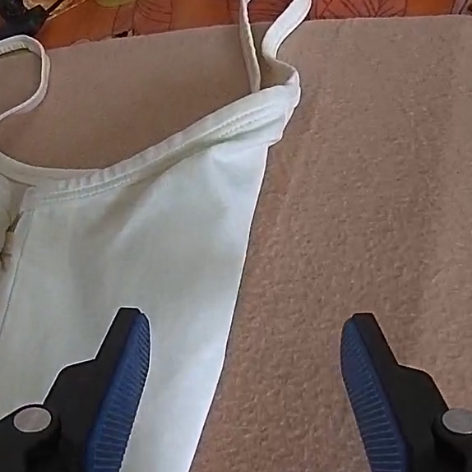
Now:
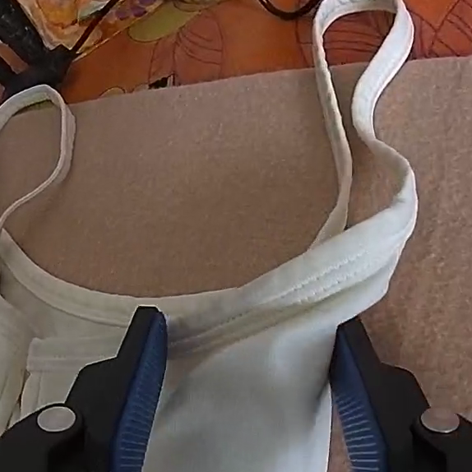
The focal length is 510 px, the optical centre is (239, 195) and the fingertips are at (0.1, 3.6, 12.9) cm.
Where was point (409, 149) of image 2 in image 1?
[298, 71]
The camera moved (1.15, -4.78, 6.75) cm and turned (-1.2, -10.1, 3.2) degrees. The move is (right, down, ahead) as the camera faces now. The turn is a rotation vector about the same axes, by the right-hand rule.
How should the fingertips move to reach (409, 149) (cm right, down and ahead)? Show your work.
In image 1: (298, 71)
Lens distortion: small
With the camera's turn undone = (298, 71) rotated by (1.2, 10.1, -3.2) degrees = (385, 49)
Disparity in y = 49 - 149 = -100 px
Pixels from centre = 49 - 195 = -146 px
Depth = (focal length * move down - pixels from centre * move ahead) / disparity = (510 * (-4.78) - (-146) * 6.75) / (-100) = (-2437.8 - (-985.5)) / (-100) = -1452.3 / (-100) = 14.5 cm
Right of the camera ≈ 5.1 cm
Down from the camera ≈ -1.4 cm
Offset = (right, down, depth) - fingertips = (5.1, -1.4, 14.5) - (0.1, 3.6, 12.9) = (5.0, -5.0, 1.6) cm
Would closing now pinch that exact spot? no
